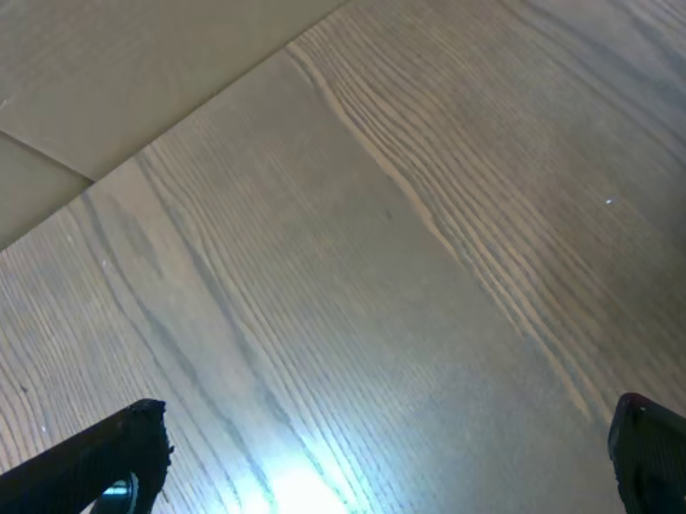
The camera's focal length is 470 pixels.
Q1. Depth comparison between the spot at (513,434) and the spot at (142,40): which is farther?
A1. the spot at (142,40)

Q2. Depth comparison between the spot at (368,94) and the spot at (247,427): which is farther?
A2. the spot at (368,94)

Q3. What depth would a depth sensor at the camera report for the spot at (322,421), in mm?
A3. around 376 millimeters

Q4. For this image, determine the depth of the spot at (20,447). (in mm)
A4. around 433 millimeters

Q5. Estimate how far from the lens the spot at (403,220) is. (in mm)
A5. around 408 millimeters

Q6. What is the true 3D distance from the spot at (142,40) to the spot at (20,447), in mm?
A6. around 375 millimeters

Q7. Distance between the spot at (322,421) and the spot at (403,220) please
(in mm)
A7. around 183 millimeters

